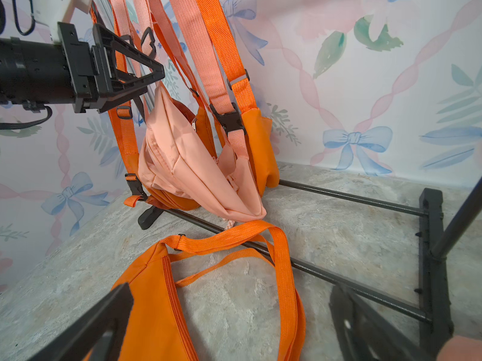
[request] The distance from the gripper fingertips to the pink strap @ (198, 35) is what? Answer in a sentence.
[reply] The Euclidean distance from the gripper fingertips to the pink strap @ (198, 35) is 34.2 cm.
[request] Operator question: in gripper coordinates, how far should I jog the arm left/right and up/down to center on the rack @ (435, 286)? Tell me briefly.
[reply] Move the gripper 28.2 cm right and 16.4 cm down.
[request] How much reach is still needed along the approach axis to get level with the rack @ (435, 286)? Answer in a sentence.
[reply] The remaining forward travel before the fingers are even with the rack @ (435, 286) is 13.3 cm.
